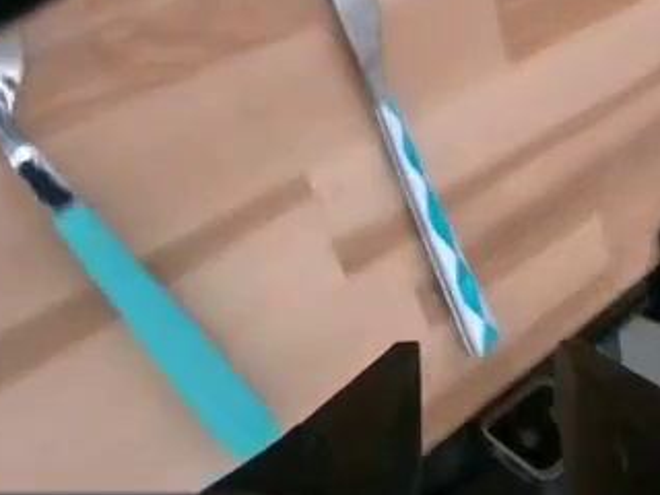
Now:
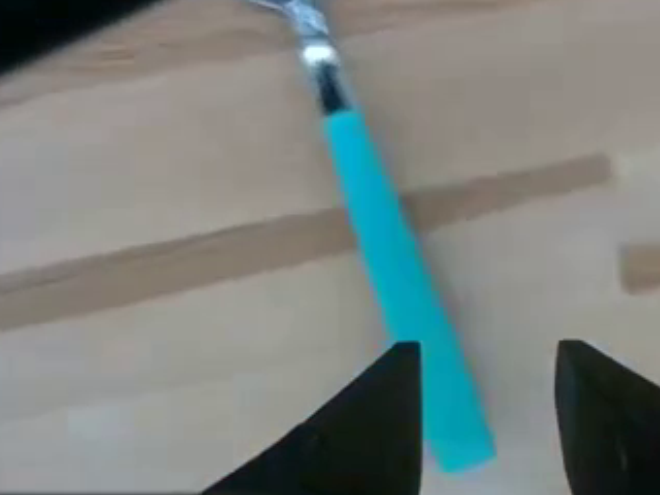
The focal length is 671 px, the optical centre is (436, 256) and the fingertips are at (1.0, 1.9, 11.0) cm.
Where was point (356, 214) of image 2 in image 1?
[109, 288]
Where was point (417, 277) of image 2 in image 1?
[181, 323]
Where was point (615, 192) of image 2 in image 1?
[315, 202]
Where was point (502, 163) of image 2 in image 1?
[219, 205]
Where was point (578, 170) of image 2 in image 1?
[282, 193]
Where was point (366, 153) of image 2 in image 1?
[101, 233]
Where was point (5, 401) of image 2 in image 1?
out of view
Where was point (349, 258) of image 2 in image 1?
[115, 328]
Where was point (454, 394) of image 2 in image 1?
[241, 405]
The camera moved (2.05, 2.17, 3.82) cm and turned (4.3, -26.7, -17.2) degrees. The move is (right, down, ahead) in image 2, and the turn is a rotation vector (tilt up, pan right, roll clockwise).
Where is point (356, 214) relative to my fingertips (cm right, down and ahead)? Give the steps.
Match in image 1: (109, 288)
Lens distortion: small
Corrected for the turn = (109, 288) rotated by (-4.3, 26.7, 17.2) degrees = (437, 289)
Parallax in x = 437 - 356 = 81 px
Pixels from centre = 437 - 436 = 1 px
Depth = (focal length * move right - pixels from centre * move ahead) / parallax = (671 * 2.05 - 1 * 3.82) / 81 = (1375.55 - 3.82) / 81 = 1371.73 / 81 = 16.9 cm
Right of the camera = (x - centre x) * depth / focal length = (356 - 436) * 16.9 / 671 = -2.0 cm
Down from the camera = (y - centre y) * depth / focal length = (214 - 256) * 16.9 / 671 = -1.1 cm
Offset = (right, down, depth) - fingertips = (-2.0, -1.1, 16.9) - (1.0, 1.9, 11.0) = (-3.0, -3.0, 5.9) cm
Would closing now pinch that exact spot? no
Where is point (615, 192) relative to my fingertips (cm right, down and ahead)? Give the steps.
Match in image 1: (315, 202)
Lens distortion: small
Corrected for the turn = (315, 202) rotated by (-4.3, 26.7, 17.2) degrees = (644, 266)
Parallax in y = 266 - 192 = 74 px
Pixels from centre = 266 - 256 = 10 px
Depth = (focal length * move down - pixels from centre * move ahead) / parallax = (671 * 2.17 - 10 * 3.82) / 74 = (1456.07 - 38.2) / 74 = 1417.87 / 74 = 19.2 cm
Right of the camera = (x - centre x) * depth / focal length = (615 - 436) * 19.2 / 671 = 5.1 cm
Down from the camera = (y - centre y) * depth / focal length = (192 - 256) * 19.2 / 671 = -1.8 cm
Offset = (right, down, depth) - fingertips = (5.1, -1.8, 19.2) - (1.0, 1.9, 11.0) = (4.1, -3.7, 8.2) cm
Would closing now pinch that exact spot? no
